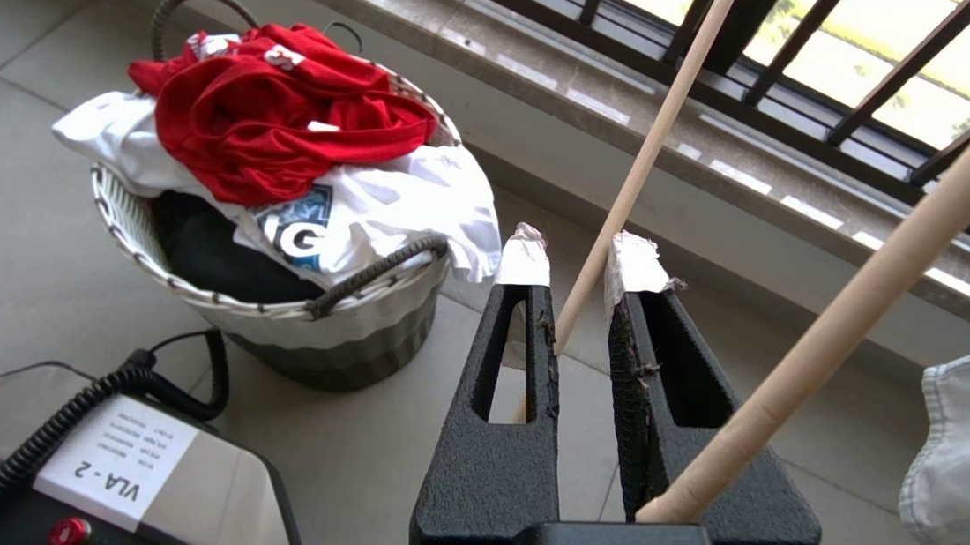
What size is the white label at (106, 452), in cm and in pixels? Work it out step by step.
Real span ~ 9.9 cm
Endpoints: (73, 431), (160, 487)
Span in pixels = sqrt((160 - 73)**2 + (487 - 431)**2) = 103 px
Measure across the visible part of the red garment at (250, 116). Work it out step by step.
Real span ~ 22.5 cm
Endpoints: (165, 148), (381, 70)
Span in pixels = sqrt((381 - 165)**2 + (148 - 70)**2) = 230 px
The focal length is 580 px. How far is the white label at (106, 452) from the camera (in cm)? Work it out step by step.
Depth = focal length * real span / span in pixels = 580 * 9.9 / 103 = 55.7 cm
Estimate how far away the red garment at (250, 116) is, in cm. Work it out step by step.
Depth = focal length * real span / span in pixels = 580 * 22.5 / 230 = 56.7 cm
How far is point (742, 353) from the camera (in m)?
0.99
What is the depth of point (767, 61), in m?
0.80
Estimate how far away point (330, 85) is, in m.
0.58
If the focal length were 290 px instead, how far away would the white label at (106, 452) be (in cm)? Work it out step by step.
Depth = focal length * real span / span in pixels = 290 * 9.9 / 103 = 27.9 cm
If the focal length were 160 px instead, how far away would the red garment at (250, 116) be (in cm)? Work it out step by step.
Depth = focal length * real span / span in pixels = 160 * 22.5 / 230 = 15.7 cm
